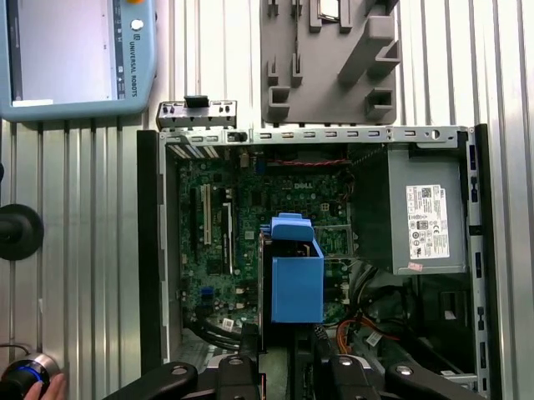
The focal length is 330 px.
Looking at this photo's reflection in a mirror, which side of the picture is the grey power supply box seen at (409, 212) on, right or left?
Left.
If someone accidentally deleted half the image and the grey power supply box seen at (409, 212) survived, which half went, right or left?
Left.
